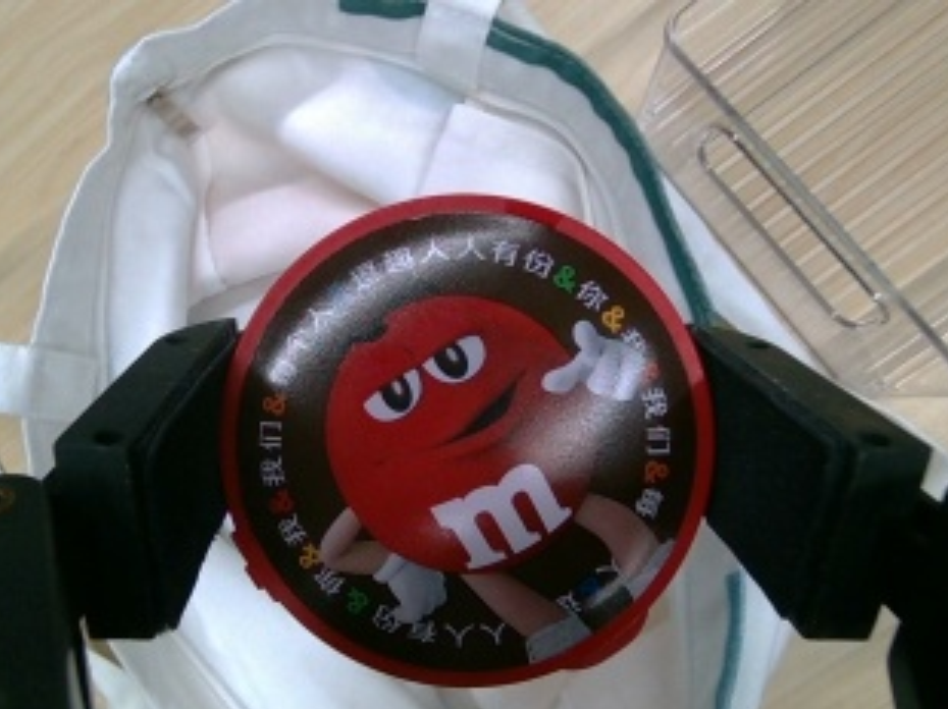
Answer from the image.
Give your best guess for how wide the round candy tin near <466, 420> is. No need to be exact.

It's about 7cm across.

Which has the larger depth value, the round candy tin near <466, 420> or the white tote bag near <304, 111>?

That's the white tote bag.

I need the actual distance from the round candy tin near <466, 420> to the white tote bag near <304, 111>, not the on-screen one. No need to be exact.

21cm

